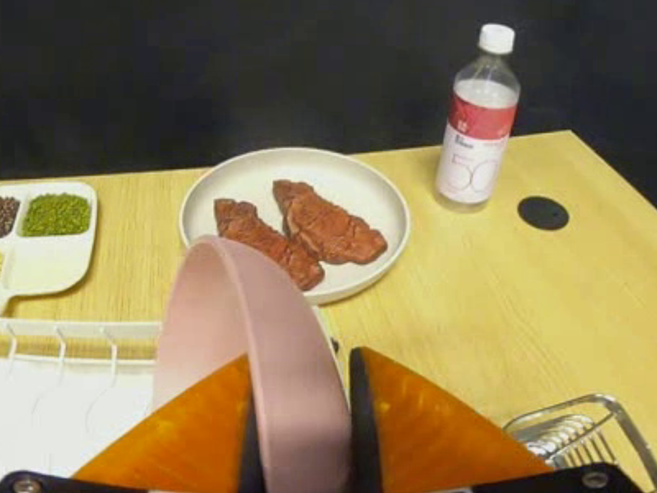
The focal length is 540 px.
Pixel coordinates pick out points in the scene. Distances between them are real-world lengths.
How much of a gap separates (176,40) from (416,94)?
0.275 metres

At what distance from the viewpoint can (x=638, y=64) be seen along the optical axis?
0.589 metres

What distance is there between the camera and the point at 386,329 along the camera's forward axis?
38.1 cm

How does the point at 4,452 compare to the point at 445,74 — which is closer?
the point at 4,452

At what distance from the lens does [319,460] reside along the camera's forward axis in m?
0.107

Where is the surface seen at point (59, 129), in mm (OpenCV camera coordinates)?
(-300, -138, 533)

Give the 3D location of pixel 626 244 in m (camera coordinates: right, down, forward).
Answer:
(0.272, 0.011, 0.443)

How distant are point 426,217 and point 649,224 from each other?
0.746ft

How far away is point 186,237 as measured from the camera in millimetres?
401

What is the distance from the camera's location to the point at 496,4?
51.1 cm

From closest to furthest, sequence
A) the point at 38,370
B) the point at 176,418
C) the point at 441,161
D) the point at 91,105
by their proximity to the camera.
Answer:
the point at 176,418 → the point at 38,370 → the point at 441,161 → the point at 91,105

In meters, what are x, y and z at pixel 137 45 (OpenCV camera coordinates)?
(-0.193, -0.224, 0.477)

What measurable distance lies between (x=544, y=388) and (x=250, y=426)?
28.5 centimetres

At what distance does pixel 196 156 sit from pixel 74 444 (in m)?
0.406

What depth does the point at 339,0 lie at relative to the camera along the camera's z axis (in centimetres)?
48.1

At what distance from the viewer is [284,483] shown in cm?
9.9

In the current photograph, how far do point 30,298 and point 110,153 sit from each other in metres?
0.263

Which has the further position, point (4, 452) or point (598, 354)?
point (598, 354)

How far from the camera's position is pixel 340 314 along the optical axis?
39.0 centimetres

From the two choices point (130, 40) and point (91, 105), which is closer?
point (130, 40)

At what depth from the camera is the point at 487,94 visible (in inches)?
15.46

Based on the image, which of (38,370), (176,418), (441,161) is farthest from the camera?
(441,161)

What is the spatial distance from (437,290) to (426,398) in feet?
0.964
